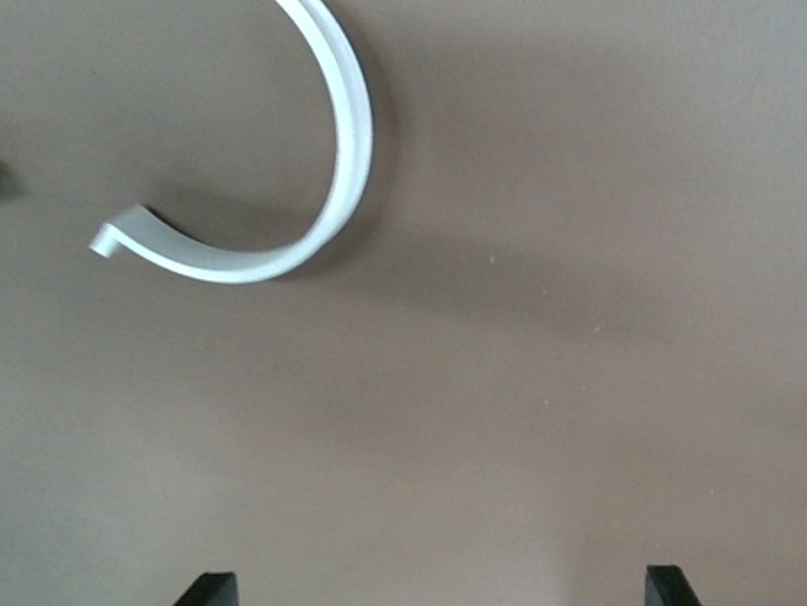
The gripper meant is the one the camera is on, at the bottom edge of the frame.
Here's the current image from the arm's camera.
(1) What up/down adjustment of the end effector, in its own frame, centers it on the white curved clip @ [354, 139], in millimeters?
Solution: 131mm up.
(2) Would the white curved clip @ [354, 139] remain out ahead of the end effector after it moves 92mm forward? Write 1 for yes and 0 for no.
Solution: 1
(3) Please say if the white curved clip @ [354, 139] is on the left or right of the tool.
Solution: Left.
